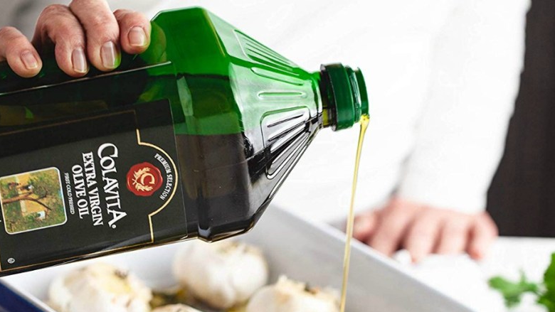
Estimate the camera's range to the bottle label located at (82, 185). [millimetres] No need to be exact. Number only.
647
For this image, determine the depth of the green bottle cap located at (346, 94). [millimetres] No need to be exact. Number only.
687
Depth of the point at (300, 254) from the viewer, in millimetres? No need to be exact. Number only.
911
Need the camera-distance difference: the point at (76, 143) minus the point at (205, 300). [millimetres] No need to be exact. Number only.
-251
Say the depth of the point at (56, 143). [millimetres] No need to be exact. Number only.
640
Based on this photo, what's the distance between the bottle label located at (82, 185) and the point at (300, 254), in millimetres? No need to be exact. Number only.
300
